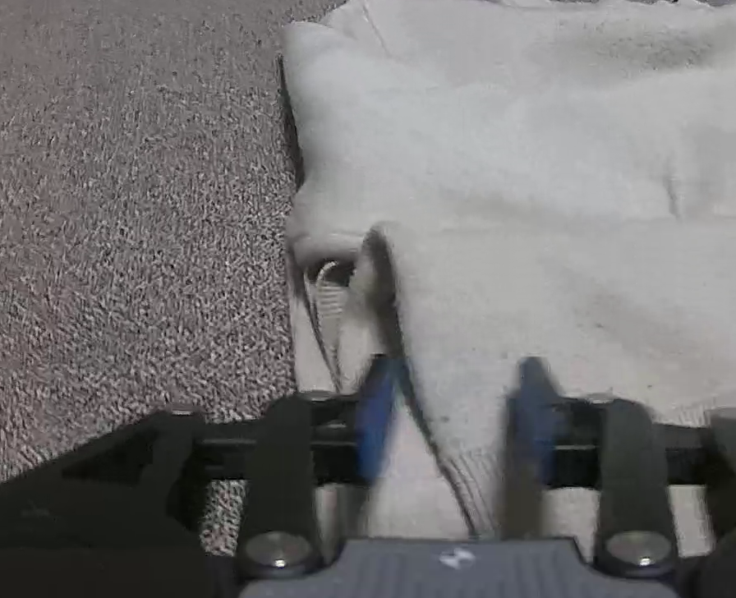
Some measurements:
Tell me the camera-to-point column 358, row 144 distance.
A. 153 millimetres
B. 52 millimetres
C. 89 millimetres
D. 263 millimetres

D.

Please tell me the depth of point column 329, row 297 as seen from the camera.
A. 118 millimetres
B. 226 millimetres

B.

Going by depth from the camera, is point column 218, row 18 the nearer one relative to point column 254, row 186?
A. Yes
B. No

B.

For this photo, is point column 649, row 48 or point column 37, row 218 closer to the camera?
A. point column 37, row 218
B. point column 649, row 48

A.

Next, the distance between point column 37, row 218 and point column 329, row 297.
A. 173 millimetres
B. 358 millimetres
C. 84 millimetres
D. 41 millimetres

A.

